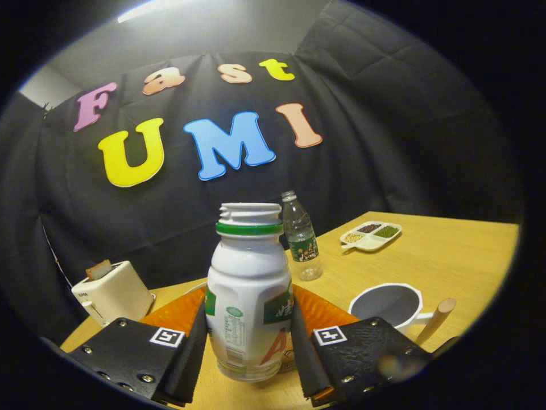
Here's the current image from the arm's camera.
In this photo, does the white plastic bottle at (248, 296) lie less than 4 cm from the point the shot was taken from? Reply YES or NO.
NO
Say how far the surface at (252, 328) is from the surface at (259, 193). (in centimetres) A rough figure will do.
About 64 cm.
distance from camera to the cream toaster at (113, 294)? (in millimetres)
Its depth is about 231 mm.
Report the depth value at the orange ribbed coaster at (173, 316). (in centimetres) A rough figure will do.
The depth is 8 cm.
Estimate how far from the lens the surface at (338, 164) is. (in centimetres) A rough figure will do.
Depth: 82 cm.
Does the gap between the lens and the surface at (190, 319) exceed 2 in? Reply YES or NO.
YES
